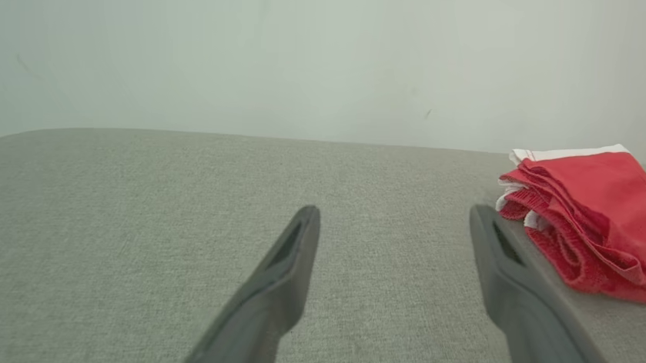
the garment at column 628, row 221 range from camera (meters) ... 0.230
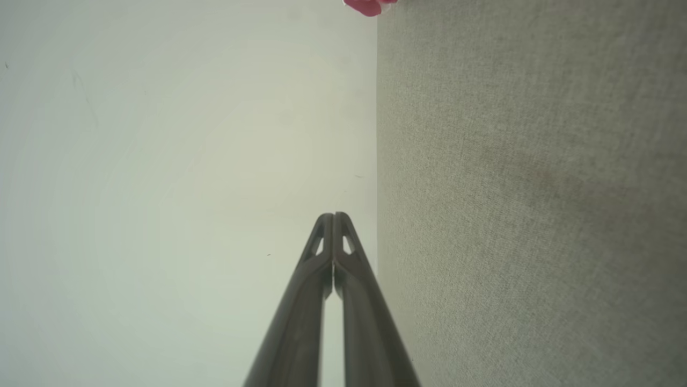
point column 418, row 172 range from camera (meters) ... 0.208
